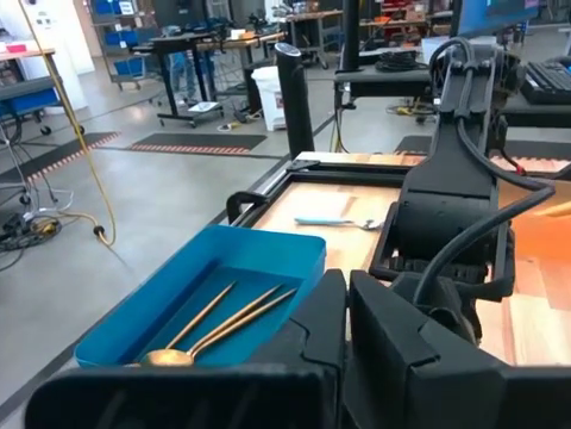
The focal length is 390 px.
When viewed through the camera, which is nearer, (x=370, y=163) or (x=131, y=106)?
(x=370, y=163)

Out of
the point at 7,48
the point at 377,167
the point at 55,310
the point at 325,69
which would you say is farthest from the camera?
the point at 325,69

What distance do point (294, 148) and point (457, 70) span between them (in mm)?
1836

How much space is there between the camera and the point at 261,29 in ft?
15.868

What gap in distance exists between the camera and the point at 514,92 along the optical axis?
0.361 meters

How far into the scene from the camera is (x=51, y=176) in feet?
11.762

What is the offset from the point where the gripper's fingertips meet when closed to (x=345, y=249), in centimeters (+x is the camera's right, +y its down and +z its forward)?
(7.6, 3.4, 48.3)

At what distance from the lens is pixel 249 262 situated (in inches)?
22.44

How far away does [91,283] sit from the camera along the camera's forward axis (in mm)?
2088

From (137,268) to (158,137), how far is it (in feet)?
7.978

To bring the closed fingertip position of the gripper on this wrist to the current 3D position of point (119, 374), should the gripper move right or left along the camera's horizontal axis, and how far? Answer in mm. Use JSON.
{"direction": "left", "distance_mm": 32}

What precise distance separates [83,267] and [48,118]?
139.22 inches

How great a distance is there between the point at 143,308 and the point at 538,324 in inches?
17.92

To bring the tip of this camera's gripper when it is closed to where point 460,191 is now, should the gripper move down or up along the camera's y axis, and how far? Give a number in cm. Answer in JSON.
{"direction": "up", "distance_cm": 3.6}

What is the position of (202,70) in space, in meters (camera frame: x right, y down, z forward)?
(-1.006, -1.759, 4.806)

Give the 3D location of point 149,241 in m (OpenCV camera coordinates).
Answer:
(-0.821, 0.162, 2.391)

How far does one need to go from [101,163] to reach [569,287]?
393.2 cm

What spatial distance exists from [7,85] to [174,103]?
1.515 meters

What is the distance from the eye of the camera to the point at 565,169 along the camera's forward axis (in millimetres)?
616

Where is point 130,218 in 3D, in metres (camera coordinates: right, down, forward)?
(-1.048, 0.028, 2.683)

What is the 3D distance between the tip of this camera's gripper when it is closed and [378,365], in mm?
36

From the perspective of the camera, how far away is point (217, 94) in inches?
189.94

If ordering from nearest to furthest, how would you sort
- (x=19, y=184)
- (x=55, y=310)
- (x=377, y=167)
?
(x=377, y=167) → (x=55, y=310) → (x=19, y=184)

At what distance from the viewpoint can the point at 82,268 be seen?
2.231m

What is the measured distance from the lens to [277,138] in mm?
3750

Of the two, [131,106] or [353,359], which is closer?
[353,359]
